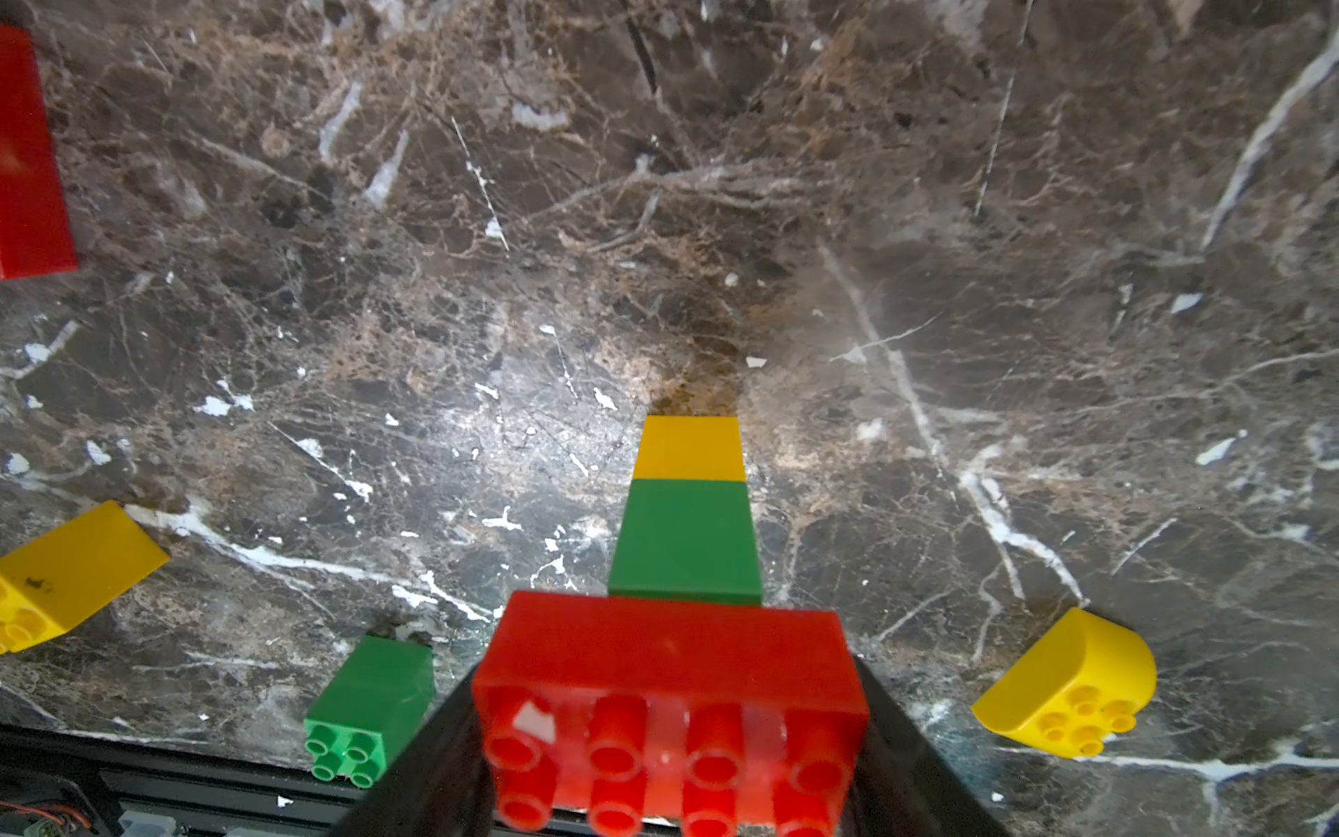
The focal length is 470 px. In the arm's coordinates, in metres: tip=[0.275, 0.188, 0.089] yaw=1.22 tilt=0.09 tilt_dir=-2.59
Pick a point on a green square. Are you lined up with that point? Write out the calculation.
Green square: pixel (685, 540)
Spot straight below the gripper: (670, 683)
Error right in the image: about 0.002 m
Error up in the image: about 0.017 m
Image right, in the arm's axes = (cos(yaw), sin(yaw)) = (cos(1.22), sin(1.22)) = (0.344, 0.939)
Image up, in the arm's axes = (-sin(yaw), cos(yaw)) = (-0.939, 0.344)
Move = error right * image right + error up * image up = 0.002 * (0.344, 0.939) + 0.017 * (-0.939, 0.344) = (-0.015, 0.008) m
New position = tip + move = (0.275, 0.188) + (-0.015, 0.008) = (0.260, 0.196) m
Distance to move = sqrt((-0.015)^2 + 0.008^2) = 0.017 m
Lined up (within 0.02 m)? 0.017 < 0.02, so yes
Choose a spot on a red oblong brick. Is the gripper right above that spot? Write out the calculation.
Red oblong brick: pixel (670, 696)
Spot straight below the gripper: (670, 683)
Error right in the image: about 0.001 m
Error up in the image: about 0.017 m, after correcting for the viewing angle (in raw pixels, the point is below the landing spot)
Image right, in the arm's axes = (cos(yaw), sin(yaw)) = (cos(1.22), sin(1.22)) = (0.344, 0.939)
Image up, in the arm's axes = (-sin(yaw), cos(yaw)) = (-0.939, 0.344)
Move = error right * image right + error up * image up = 0.001 * (0.344, 0.939) + 0.017 * (-0.939, 0.344) = (-0.016, 0.007) m
New position = tip + move = (0.275, 0.188) + (-0.016, 0.007) = (0.259, 0.195) m
Distance to move = sqrt((-0.016)^2 + 0.007^2) = 0.017 m
Lined up (within 0.02 m)? 0.017 < 0.02, so yes
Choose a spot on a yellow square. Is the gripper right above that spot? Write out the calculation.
Yellow square: pixel (687, 446)
Spot straight below the gripper: (670, 683)
Error right in the image: about 0.001 m
Error up in the image: about 0.020 m
Image right, in the arm's axes = (cos(yaw), sin(yaw)) = (cos(1.22), sin(1.22)) = (0.344, 0.939)
Image up, in the arm's axes = (-sin(yaw), cos(yaw)) = (-0.939, 0.344)
Move = error right * image right + error up * image up = 0.001 * (0.344, 0.939) + 0.020 * (-0.939, 0.344) = (-0.018, 0.008) m
New position = tip + move = (0.275, 0.188) + (-0.018, 0.008) = (0.257, 0.196) m
Distance to move = sqrt((-0.018)^2 + 0.008^2) = 0.01970 m
Lined up (within 0.02 m)? 0.01970 < 0.02, so yes
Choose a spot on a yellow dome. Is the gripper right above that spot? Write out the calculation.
Yellow dome: pixel (1068, 688)
Spot straight below the gripper: (670, 683)
Error right in the image: about 0.146 m
Error up in the image: about -0.073 m
Image right, in the arm's axes = (cos(yaw), sin(yaw)) = (cos(1.22), sin(1.22)) = (0.344, 0.939)
Image up, in the arm's axes = (-sin(yaw), cos(yaw)) = (-0.939, 0.344)
Move = error right * image right + error up * image up = 0.146 * (0.344, 0.939) + (-0.073) * (-0.939, 0.344) = (0.119, 0.112) m
New position = tip + move = (0.275, 0.188) + (0.119, 0.112) = (0.394, 0.300) m
Distance to move = sqrt(0.119^2 + 0.112^2) = 0.163 m
Lined up (within 0.02 m)? 0.163 >= 0.02, so no
